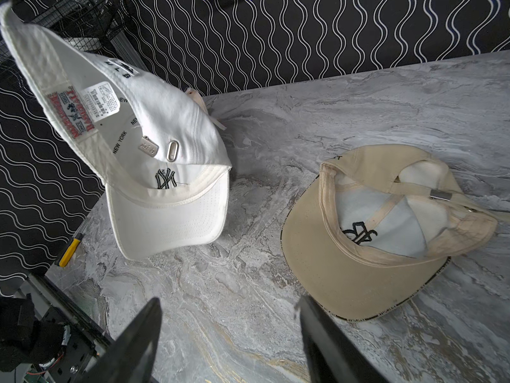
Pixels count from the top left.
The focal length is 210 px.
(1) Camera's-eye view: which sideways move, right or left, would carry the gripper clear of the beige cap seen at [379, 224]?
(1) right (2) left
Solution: 2
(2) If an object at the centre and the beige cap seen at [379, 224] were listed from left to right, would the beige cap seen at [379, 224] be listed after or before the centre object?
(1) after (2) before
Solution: 1
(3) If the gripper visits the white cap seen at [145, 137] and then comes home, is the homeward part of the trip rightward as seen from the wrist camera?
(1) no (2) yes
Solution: 2
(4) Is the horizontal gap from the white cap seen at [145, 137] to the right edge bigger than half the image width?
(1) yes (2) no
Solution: 1
